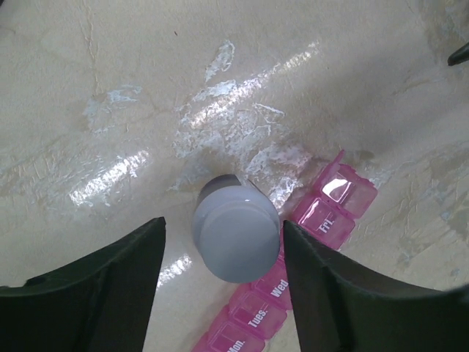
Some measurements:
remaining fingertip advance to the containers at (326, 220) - 3.4 cm.
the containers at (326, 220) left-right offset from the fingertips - 7.2 cm to the right.
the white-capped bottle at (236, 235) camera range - 13.5 cm.
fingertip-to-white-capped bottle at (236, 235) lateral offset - 0.7 cm to the right.
